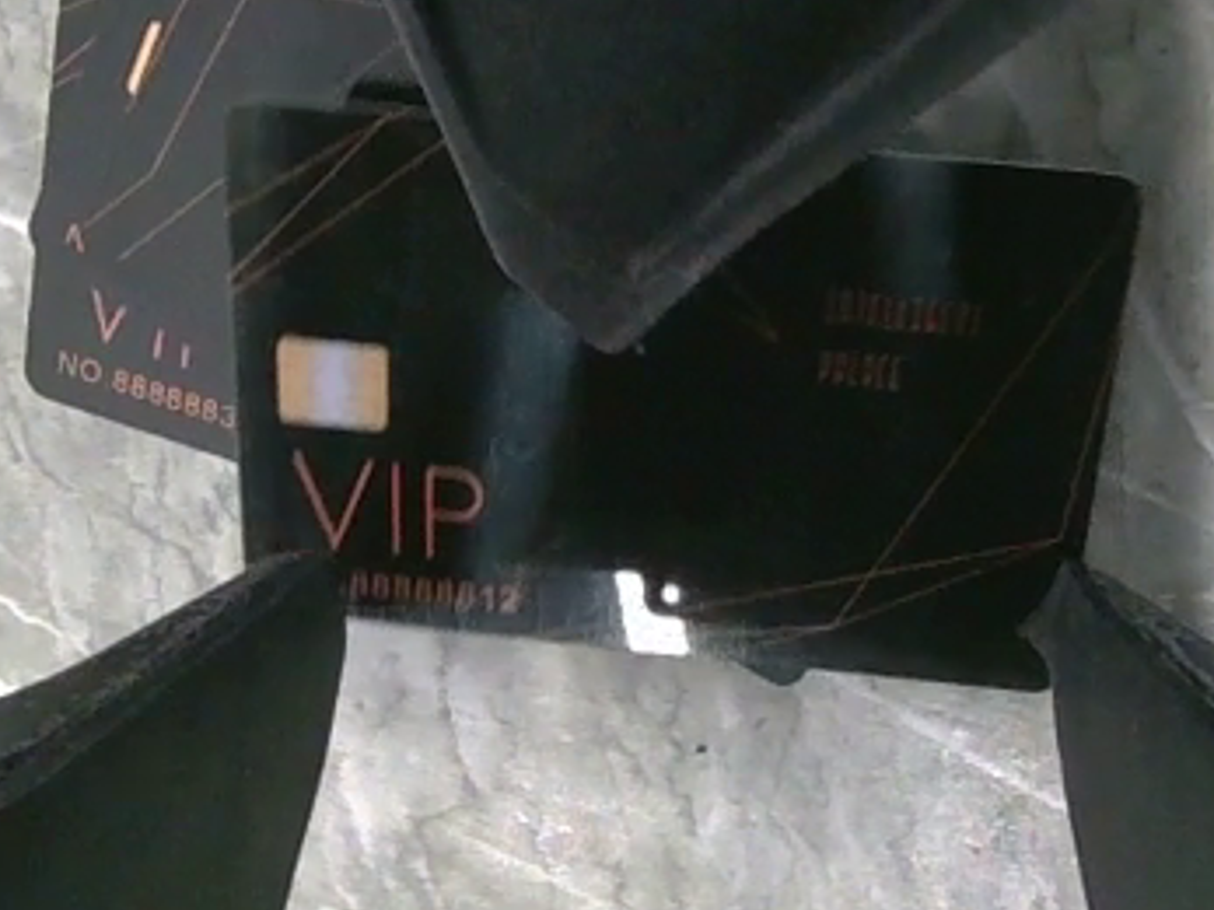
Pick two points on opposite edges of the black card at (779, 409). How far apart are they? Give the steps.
Physical span ≈ 8.4 cm
Endpoints: (243, 359), (1100, 439)
Span in the image = √((1100 − 243)² + (439 − 359)²) = 861 px
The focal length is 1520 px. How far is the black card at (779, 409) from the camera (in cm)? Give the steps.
Distance from the camera = focal length × physical span / span in the image = 1520 × 8.4 / 861 = 14.8 cm
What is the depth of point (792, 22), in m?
0.080
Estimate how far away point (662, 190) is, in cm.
9.8
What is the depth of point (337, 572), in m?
0.152
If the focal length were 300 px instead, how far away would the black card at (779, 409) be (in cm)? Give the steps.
Distance from the camera = focal length × physical span / span in the image = 300 × 8.4 / 861 = 2.9 cm
